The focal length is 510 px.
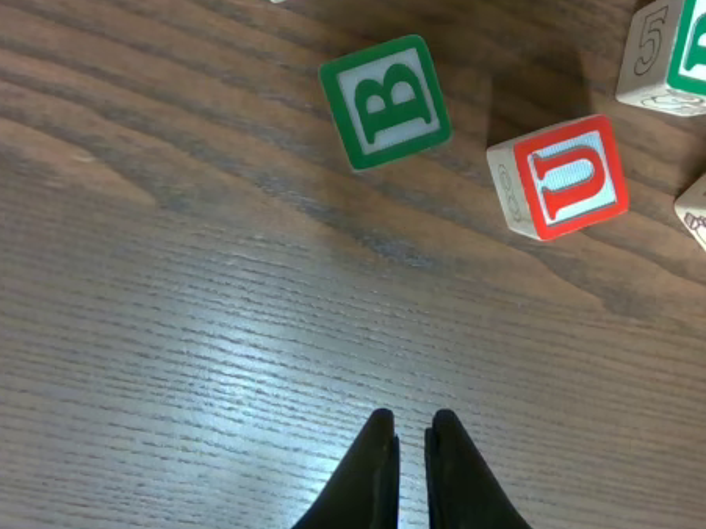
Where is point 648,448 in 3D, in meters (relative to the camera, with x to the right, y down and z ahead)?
(0.117, 0.073, 0.189)

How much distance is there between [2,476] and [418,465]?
0.476 ft

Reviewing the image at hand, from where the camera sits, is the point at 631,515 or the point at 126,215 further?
the point at 631,515

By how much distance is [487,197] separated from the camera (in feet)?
0.56

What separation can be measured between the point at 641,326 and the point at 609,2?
11.5cm

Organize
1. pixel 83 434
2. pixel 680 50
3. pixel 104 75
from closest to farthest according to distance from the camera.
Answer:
1. pixel 680 50
2. pixel 104 75
3. pixel 83 434

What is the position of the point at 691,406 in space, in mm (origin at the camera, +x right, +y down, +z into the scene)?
(133, 56, 186)

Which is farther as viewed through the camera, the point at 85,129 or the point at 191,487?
the point at 191,487

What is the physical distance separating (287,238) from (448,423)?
0.10 m

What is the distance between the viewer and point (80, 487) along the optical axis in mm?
191

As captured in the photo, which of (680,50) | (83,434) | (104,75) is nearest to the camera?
(680,50)

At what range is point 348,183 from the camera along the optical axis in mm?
171

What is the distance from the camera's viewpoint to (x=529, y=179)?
141 mm

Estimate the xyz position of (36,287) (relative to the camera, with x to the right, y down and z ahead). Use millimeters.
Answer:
(-103, 7, 178)

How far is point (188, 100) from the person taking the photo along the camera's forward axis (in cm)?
16.7

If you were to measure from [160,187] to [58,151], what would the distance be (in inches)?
1.27

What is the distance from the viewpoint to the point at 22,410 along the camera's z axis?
0.19 metres

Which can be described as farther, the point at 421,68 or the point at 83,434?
the point at 83,434

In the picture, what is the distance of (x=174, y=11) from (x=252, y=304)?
9.6 centimetres

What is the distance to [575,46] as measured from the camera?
16.3cm

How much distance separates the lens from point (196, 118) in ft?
0.55

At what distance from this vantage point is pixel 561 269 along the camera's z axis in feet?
0.58

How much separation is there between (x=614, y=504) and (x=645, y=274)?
0.09 meters
